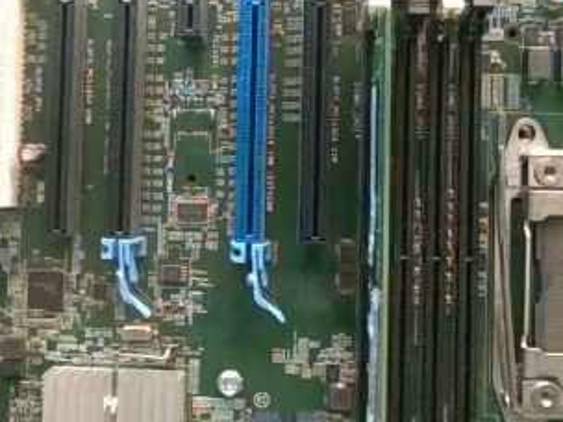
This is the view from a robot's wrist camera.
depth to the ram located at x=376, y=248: 21.9 centimetres
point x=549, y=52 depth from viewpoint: 23.3 centimetres
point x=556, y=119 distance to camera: 23.8 centimetres
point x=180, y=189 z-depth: 24.0 centimetres
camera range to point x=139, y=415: 23.3 centimetres
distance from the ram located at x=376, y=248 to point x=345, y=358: 4.3 centimetres
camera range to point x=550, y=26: 23.7 centimetres
